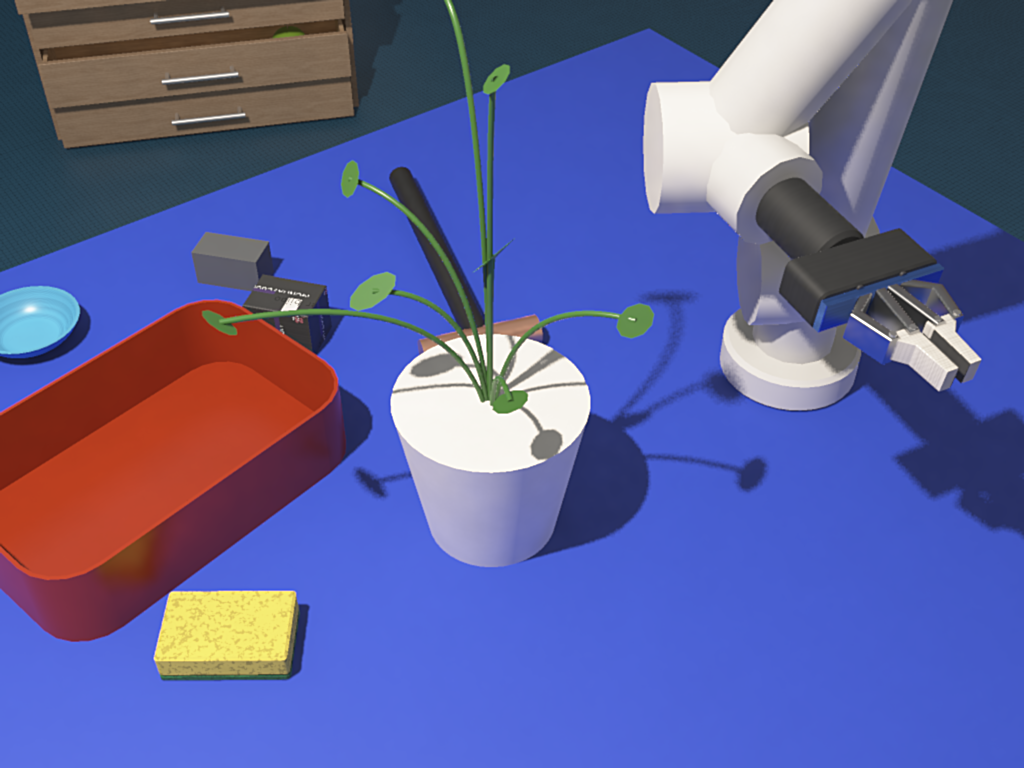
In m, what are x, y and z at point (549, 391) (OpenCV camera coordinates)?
(0.027, 0.005, 0.904)

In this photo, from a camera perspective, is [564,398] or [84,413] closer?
[564,398]

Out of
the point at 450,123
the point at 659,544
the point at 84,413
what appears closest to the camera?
the point at 659,544

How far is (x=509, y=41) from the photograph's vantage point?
2905mm

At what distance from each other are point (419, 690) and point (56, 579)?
26.1cm

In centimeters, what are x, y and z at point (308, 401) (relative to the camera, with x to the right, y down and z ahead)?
(-17.5, 1.5, 106.6)

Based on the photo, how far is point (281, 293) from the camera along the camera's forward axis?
1.111 m

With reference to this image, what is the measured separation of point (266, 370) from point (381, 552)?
0.737 feet

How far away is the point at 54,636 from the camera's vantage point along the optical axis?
900 millimetres

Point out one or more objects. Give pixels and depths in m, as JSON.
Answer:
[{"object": "block", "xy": [231, 261], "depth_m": 1.173}, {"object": "box", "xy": [292, 298], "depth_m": 1.106}]

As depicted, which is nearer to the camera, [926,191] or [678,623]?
[678,623]

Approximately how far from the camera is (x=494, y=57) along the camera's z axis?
9.346ft

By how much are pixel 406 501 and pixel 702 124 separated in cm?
38.0

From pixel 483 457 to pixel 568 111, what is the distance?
27.35 inches

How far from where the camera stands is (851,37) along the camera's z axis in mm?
782

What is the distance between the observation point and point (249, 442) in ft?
3.416

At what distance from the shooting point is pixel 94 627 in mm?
891

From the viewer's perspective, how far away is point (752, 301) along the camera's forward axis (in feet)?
3.375
